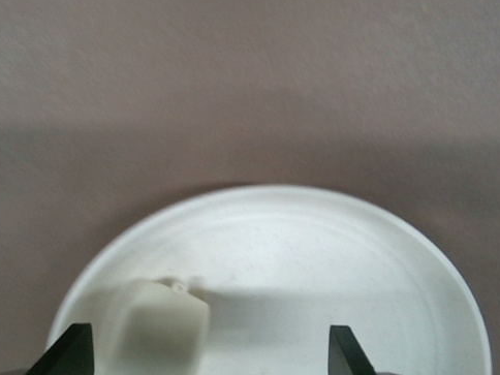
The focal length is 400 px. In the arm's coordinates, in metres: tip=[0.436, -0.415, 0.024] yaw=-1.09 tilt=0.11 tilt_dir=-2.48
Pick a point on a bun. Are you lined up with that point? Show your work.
Bun: pixel (160, 333)
Where the gripper would land: (211, 332)
Gap right in the image: about -0.021 m
Gap up in the image: about 0.004 m
Image right, in the arm's axes = (cos(yaw), sin(yaw)) = (cos(-1.09), sin(-1.09)) = (0.462, -0.887)
Image up, in the arm's axes = (-sin(yaw), cos(yaw)) = (0.887, 0.462)
Move = gap right * image right + gap up * image up = -0.021 * (0.462, -0.887) + 0.004 * (0.887, 0.462) = (-0.006, 0.020) m
Target = tip + move = (0.436, -0.415) + (-0.006, 0.020) = (0.430, -0.395) m
Length of the move = sqrt((-0.006)^2 + 0.020^2) = 0.021 m
Lined up (within 0.02 m)? 0.021 >= 0.02, so no
